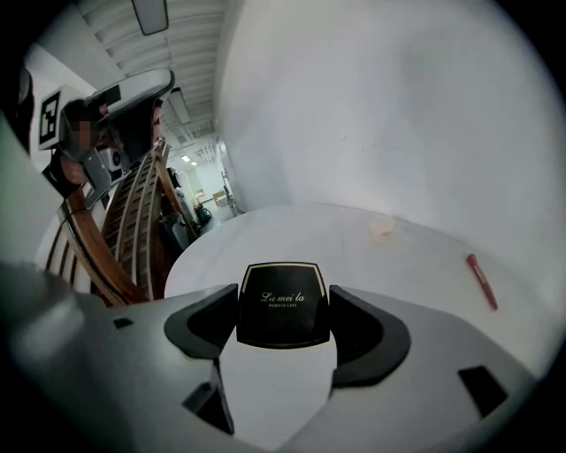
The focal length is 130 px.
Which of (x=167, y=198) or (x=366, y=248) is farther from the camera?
(x=167, y=198)

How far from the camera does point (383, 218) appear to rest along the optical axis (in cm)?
31.1

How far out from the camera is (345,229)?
1.076 ft

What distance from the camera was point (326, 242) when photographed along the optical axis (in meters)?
0.307

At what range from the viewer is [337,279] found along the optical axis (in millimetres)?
216

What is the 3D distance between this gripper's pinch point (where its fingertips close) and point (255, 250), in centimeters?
24.6

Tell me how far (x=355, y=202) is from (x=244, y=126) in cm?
112.5

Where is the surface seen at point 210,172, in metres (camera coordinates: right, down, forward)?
(-2.239, -1.522, 3.682)

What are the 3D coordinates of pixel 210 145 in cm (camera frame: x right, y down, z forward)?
(-218.5, -233.8, 345.0)

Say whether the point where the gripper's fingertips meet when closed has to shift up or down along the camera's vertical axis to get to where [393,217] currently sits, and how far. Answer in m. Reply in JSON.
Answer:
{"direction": "up", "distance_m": 0.067}

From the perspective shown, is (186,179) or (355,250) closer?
(355,250)

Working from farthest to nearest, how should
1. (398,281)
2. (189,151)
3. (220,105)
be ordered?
(189,151) > (220,105) > (398,281)

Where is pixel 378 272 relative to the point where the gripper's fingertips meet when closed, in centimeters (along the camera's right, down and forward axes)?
(17.7, 3.6, 9.2)

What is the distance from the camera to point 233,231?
47.5 centimetres

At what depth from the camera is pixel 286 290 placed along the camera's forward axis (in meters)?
0.096

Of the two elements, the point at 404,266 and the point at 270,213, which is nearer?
the point at 404,266

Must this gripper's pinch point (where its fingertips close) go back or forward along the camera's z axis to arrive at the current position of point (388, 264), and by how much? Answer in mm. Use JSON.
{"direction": "forward", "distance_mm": 97}

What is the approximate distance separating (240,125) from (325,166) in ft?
3.617

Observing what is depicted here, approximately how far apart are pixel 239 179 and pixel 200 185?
248.0cm

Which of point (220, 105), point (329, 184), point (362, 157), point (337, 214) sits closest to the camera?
point (362, 157)

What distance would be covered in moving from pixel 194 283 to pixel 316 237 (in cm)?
32.4

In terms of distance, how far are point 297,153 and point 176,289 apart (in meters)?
0.658

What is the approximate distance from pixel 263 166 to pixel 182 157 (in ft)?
12.967

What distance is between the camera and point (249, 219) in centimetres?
53.7

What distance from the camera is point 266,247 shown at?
0.347 metres

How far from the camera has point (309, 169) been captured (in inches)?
21.46

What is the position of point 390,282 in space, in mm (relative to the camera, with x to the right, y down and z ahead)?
(179, 100, 176)
